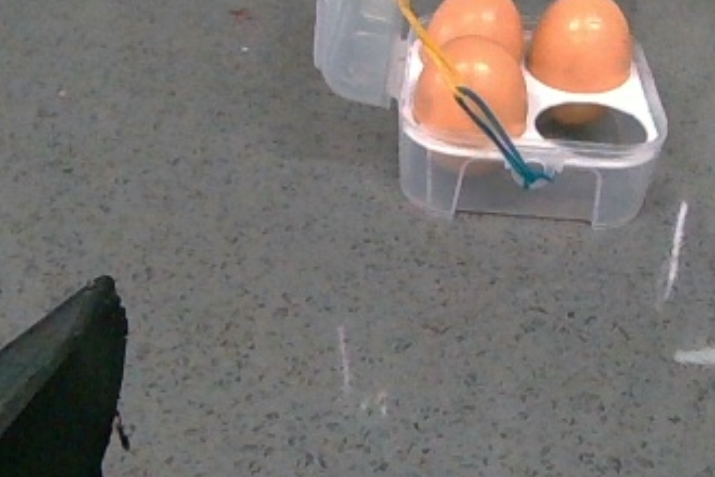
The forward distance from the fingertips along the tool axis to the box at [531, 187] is 0.178 m.
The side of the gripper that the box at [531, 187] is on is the right.
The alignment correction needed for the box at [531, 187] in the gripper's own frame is 0.038 m right and 0.102 m down.
